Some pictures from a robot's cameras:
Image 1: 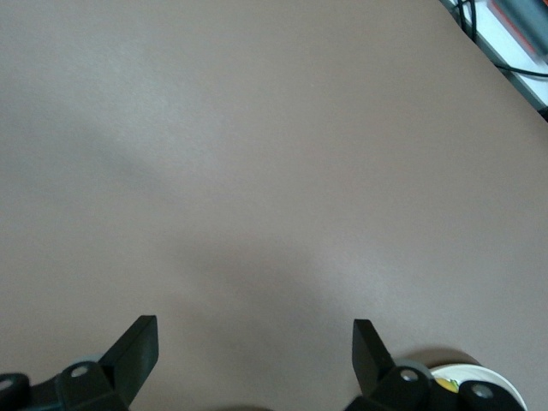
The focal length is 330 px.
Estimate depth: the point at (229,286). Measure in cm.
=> 33.8
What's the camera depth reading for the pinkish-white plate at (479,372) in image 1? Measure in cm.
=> 37.1
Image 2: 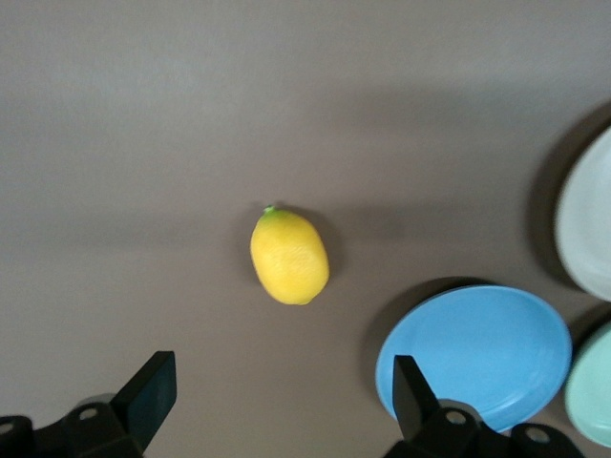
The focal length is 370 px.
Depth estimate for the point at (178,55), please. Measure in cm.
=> 30.4
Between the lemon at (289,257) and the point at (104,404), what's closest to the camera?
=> point at (104,404)
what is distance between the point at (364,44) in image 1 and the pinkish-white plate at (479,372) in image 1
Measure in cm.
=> 38.6
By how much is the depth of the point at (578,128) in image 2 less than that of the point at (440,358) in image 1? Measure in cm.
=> 6.3
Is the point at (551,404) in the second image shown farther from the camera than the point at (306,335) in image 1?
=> yes
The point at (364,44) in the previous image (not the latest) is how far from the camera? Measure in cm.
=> 35.3
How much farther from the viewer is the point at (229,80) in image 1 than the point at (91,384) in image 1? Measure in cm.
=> 22.8
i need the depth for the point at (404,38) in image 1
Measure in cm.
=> 36.1
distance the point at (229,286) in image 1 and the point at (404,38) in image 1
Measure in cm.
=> 32.6
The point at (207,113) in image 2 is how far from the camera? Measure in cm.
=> 32.0
